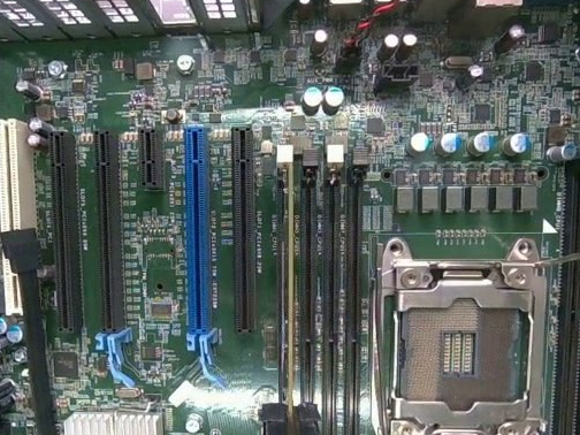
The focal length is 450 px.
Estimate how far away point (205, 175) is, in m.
0.198
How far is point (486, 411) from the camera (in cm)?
20.1
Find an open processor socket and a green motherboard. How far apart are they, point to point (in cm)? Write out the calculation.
Open processor socket: pixel (462, 351), depth: about 20.2 cm
Green motherboard: pixel (167, 273), depth: about 20.9 cm
Offset across the image: about 13.7 cm
Depth offset = 20.9 - 20.2 = 0.7 cm
Distance = sqrt(offset across the image^2 + depth offset^2) = sqrt(13.7^2 + 0.7^2) = 13.7 cm
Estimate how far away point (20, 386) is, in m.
0.219
